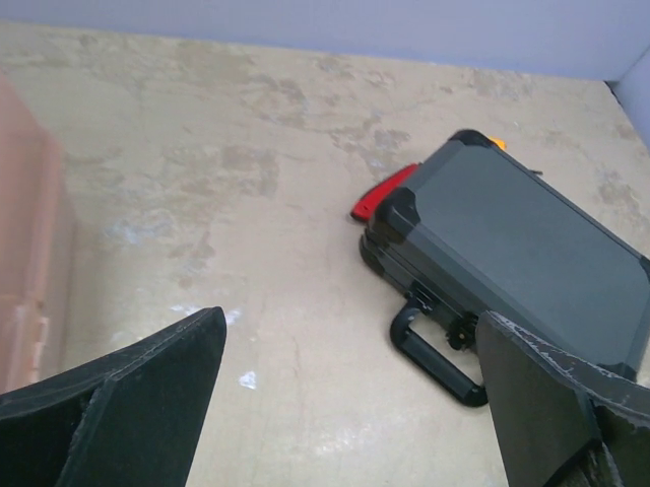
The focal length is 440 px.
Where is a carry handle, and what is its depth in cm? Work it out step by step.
Position in the image: (469, 393)
Edge pixels: (400, 312), (466, 405)
Apparent size = sqrt((466 - 400)^2 + (405 - 312)^2) = 114 px
Real size ≈ 12.3 cm
Distance = focal length * real size / apparent size = 440 * 12.3 / 114 = 47.5 cm
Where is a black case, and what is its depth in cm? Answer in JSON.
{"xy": [478, 240], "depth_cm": 47.2}
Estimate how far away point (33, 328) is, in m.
0.309
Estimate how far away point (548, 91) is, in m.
0.853
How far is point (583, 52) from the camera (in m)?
0.869
